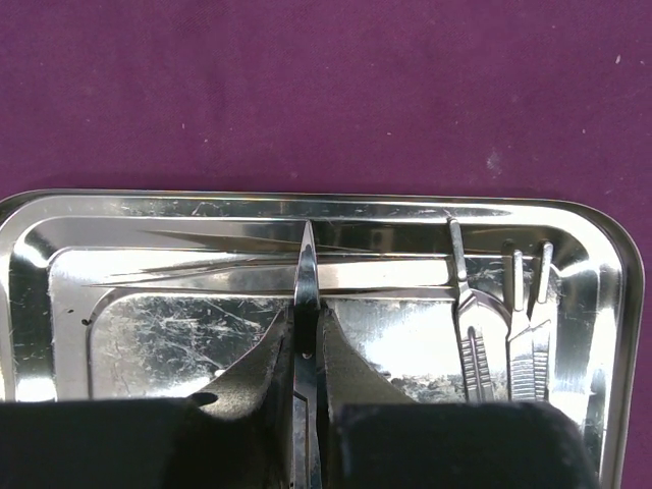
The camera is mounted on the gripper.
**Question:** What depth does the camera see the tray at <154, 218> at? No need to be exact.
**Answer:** 15 centimeters

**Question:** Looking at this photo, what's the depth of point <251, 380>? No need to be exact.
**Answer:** 8 centimeters

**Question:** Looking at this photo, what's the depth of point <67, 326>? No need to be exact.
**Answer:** 15 centimeters

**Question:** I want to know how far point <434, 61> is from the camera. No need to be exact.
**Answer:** 14 centimeters

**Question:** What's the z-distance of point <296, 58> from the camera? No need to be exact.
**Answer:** 14 centimeters

